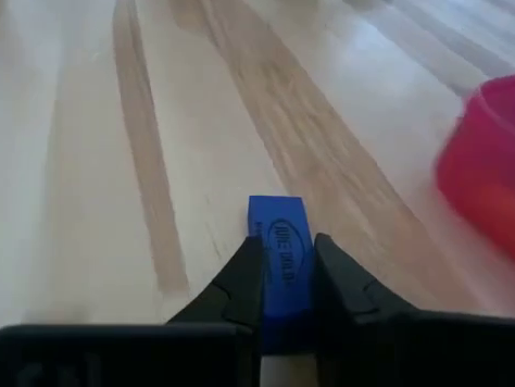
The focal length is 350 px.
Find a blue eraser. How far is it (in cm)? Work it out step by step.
Location: (280, 257)
Edges: (275, 196), (294, 354)
Size in pixels = sqrt((294 - 275)^2 + (354 - 196)^2) = 159 px
Actual size: about 5.0 cm
Depth = focal length * actual size / size in pixels = 350 * 5.0 / 159 = 11.0 cm
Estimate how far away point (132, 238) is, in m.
0.120
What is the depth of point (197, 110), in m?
0.171
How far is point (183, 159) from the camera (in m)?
0.147
